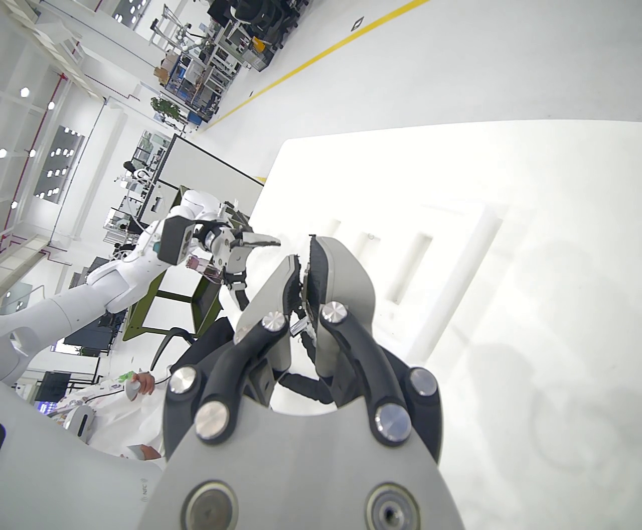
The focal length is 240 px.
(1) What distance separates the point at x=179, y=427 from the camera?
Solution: 60 millimetres
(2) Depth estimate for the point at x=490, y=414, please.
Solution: 232 millimetres
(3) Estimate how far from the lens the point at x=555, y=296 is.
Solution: 217 millimetres
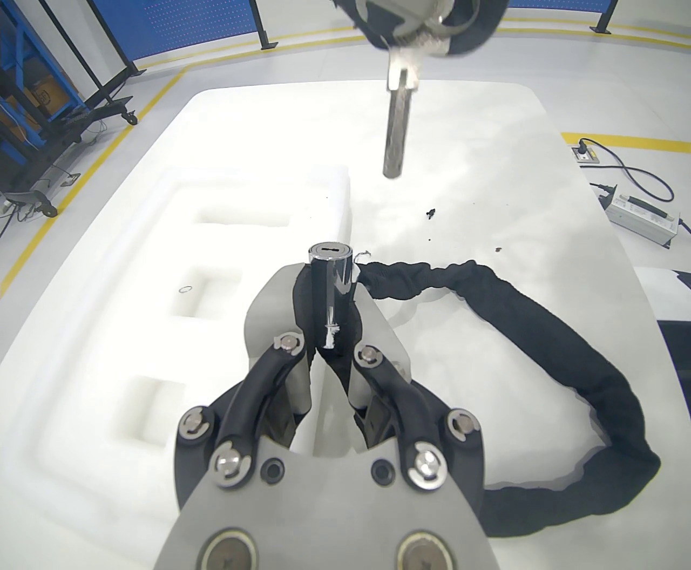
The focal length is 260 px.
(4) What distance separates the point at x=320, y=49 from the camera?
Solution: 2116 millimetres
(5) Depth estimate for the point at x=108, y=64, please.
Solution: 2353 millimetres
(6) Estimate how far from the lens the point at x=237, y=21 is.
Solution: 2178 millimetres
